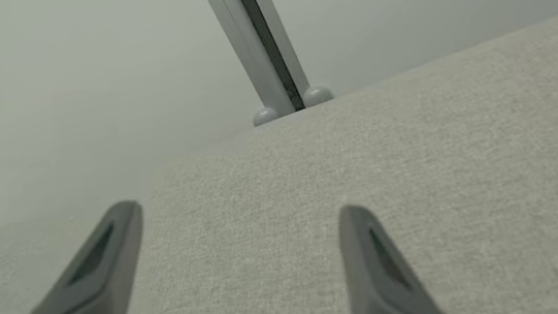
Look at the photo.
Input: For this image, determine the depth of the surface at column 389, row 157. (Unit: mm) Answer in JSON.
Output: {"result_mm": 293}
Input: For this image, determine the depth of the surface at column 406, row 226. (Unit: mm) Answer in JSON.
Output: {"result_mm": 240}
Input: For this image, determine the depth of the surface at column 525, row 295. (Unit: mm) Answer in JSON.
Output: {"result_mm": 188}
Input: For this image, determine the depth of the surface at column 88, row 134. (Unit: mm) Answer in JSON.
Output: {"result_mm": 751}
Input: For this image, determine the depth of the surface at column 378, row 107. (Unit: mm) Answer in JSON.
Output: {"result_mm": 359}
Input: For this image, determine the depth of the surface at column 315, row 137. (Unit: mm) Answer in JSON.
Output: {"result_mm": 354}
